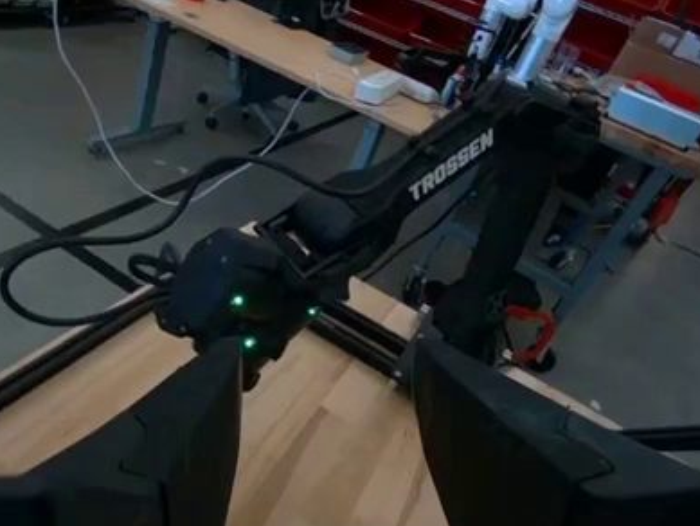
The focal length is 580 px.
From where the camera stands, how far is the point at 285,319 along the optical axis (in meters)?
0.473

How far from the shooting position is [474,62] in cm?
256.2

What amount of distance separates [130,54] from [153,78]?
1.473 metres

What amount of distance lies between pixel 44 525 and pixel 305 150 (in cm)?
405.8

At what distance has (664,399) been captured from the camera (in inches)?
106.44

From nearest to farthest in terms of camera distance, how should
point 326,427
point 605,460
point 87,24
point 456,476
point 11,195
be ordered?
point 605,460 < point 456,476 < point 326,427 < point 11,195 < point 87,24

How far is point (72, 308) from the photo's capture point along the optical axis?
6.446ft

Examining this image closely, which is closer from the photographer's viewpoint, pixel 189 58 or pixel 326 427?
pixel 326 427

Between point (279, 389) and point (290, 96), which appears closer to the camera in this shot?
point (279, 389)

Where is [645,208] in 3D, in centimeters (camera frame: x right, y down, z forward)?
(116.8, -21.9, 247.1)

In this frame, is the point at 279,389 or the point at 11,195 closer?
the point at 279,389

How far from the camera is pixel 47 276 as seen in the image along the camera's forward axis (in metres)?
2.060

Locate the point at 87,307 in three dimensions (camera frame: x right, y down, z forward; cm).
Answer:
(-94.5, 15.8, 200.0)

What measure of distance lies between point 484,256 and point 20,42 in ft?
14.115

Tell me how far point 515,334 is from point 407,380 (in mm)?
1820

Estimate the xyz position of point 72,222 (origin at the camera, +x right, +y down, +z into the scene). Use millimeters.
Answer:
(-1197, -176, 2395)

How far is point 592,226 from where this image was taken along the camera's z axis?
9.290 ft

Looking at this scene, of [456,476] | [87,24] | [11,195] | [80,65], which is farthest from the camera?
[87,24]

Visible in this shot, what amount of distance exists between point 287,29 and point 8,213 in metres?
1.708

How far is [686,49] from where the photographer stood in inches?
105.73

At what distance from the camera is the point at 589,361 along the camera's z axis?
9.025 ft

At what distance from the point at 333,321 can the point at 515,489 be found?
2.619 feet

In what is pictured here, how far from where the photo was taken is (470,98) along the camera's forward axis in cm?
52.7
